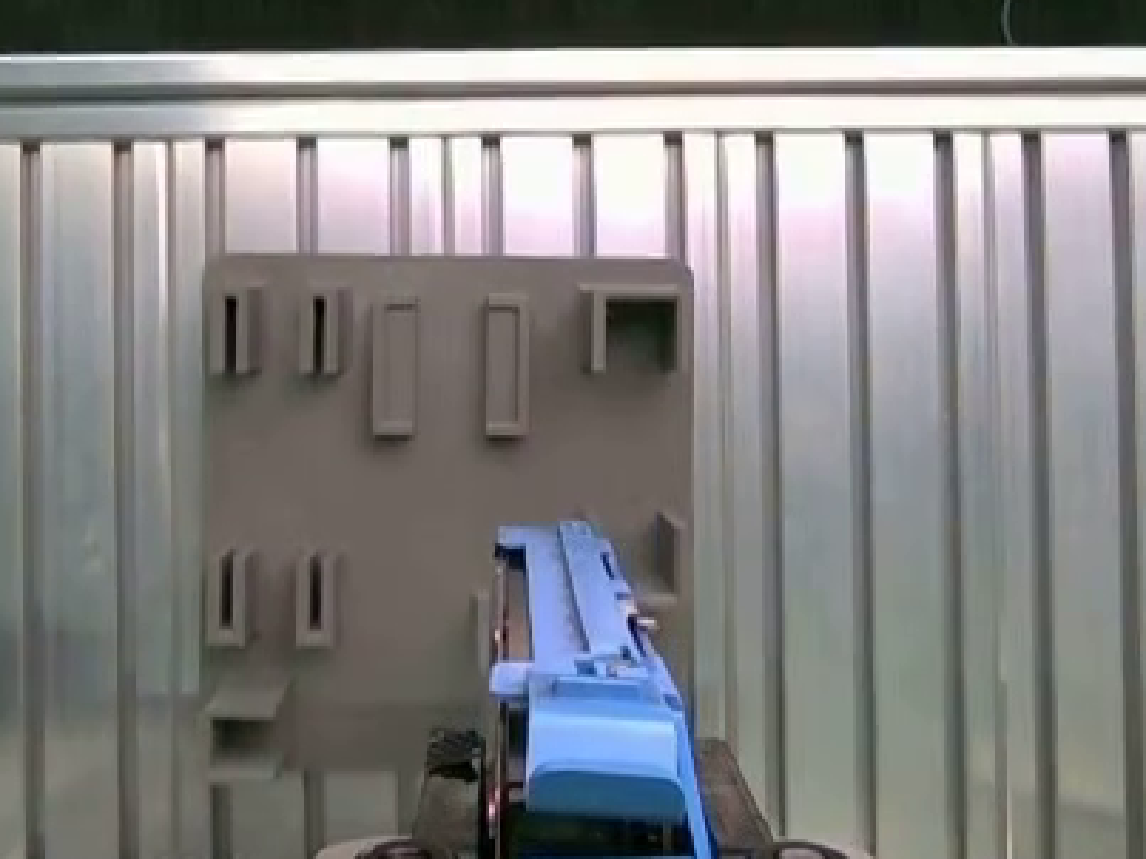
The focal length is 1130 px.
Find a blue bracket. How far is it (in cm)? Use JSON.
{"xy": [609, 746], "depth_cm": 12.1}
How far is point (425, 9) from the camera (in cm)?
132.4
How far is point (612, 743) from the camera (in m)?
0.12
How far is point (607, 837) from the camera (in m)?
0.12
